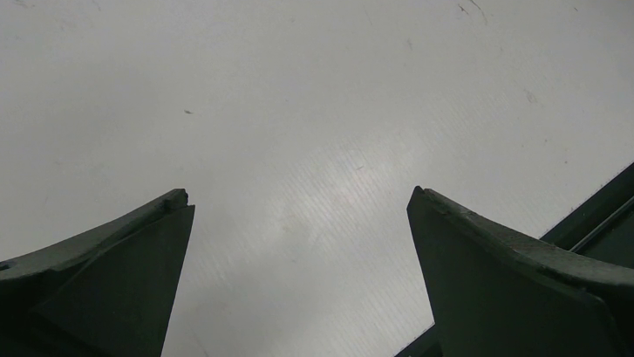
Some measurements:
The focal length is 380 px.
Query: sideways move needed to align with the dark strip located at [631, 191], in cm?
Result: 33.4 centimetres to the right
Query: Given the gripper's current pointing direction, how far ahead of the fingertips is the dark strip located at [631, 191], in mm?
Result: 135 millimetres
